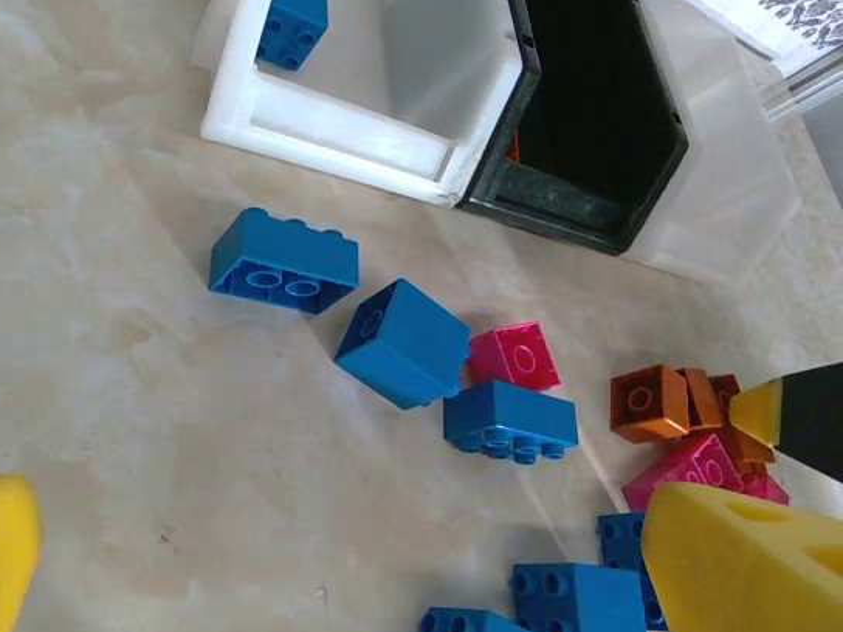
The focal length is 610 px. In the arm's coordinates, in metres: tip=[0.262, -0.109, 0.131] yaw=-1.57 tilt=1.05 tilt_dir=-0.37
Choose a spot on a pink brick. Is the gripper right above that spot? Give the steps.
Pink brick: pixel (515, 357)
Going straight down, the gripper lands at: (131, 556)
Error right in the image ~ 0.148 m
Error up in the image ~ 0.087 m
Image right, in the arm's axes = (cos(yaw), sin(yaw)) = (cos(-1.57), sin(-1.57)) = (0.001, -1.000)
Image up, in the arm's axes = (-sin(yaw), cos(yaw)) = (1.000, 0.001)
Move = error right * image right + error up * image up = 0.148 * (0.001, -1.000) + 0.087 * (1.000, 0.001) = (0.087, -0.148) m
New position = tip + move = (0.262, -0.109) + (0.087, -0.148) = (0.349, -0.257) m
Distance to move = sqrt(0.087**2 + (-0.148)**2) = 0.172 m
Lined up (within 0.02 m)? 0.172 >= 0.02, so no
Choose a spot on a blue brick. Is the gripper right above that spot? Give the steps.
Blue brick: pixel (293, 10)
Going straight down, the gripper lands at: (131, 556)
Error right in the image ~ 0.024 m
Error up in the image ~ 0.217 m
Image right, in the arm's axes = (cos(yaw), sin(yaw)) = (cos(-1.57), sin(-1.57)) = (0.001, -1.000)
Image up, in the arm's axes = (-sin(yaw), cos(yaw)) = (1.000, 0.001)
Move = error right * image right + error up * image up = 0.024 * (0.001, -1.000) + 0.217 * (1.000, 0.001) = (0.217, -0.024) m
New position = tip + move = (0.262, -0.109) + (0.217, -0.024) = (0.479, -0.133) m
Distance to move = sqrt(0.217**2 + (-0.024)**2) = 0.218 m
Lined up (within 0.02 m)? 0.218 >= 0.02, so no
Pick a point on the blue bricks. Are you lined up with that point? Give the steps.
Blue bricks: pixel (403, 341)
Going straight down, the gripper lands at: (131, 556)
Error right in the image ~ 0.080 m
Error up in the image ~ 0.076 m
Image right, in the arm's axes = (cos(yaw), sin(yaw)) = (cos(-1.57), sin(-1.57)) = (0.001, -1.000)
Image up, in the arm's axes = (-sin(yaw), cos(yaw)) = (1.000, 0.001)
Move = error right * image right + error up * image up = 0.080 * (0.001, -1.000) + 0.076 * (1.000, 0.001) = (0.076, -0.080) m
New position = tip + move = (0.262, -0.109) + (0.076, -0.080) = (0.338, -0.189) m
Distance to move = sqrt(0.076**2 + (-0.080)**2) = 0.110 m
Lined up (within 0.02 m)? 0.110 >= 0.02, so no
